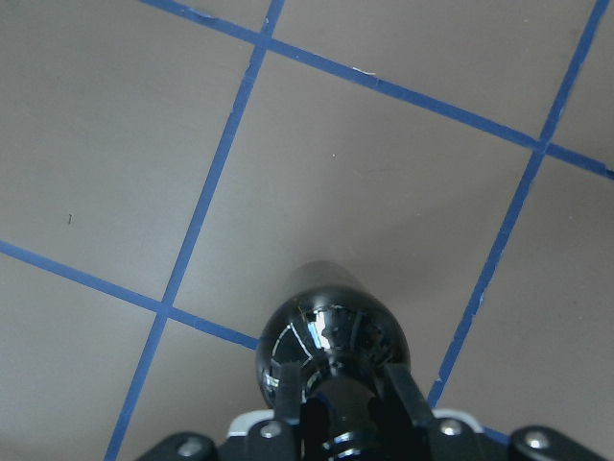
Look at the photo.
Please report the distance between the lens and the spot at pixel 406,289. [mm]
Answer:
Around 369 mm.
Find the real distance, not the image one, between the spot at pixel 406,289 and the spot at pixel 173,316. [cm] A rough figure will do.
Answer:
It comes to 20 cm.
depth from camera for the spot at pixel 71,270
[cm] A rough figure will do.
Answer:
Somewhere near 38 cm.
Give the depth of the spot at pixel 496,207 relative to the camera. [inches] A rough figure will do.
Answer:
14 in from the camera.
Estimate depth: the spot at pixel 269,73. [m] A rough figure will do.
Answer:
That's 0.36 m.
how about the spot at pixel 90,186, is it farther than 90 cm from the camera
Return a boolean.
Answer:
false
